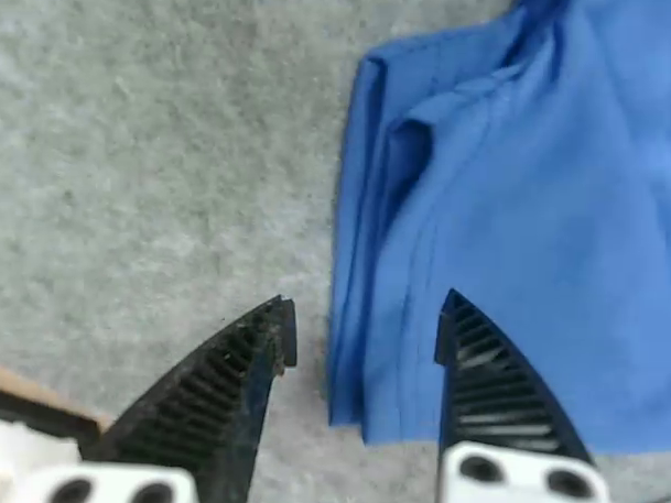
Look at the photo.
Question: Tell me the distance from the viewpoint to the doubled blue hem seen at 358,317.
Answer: Approximately 15 cm.

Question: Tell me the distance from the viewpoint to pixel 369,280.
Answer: Approximately 14 cm.

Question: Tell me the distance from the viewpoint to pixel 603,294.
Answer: Approximately 15 cm.

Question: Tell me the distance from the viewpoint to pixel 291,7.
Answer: Approximately 11 cm.

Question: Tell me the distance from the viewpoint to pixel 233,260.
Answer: Approximately 14 cm.

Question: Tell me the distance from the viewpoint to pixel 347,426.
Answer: Approximately 17 cm.

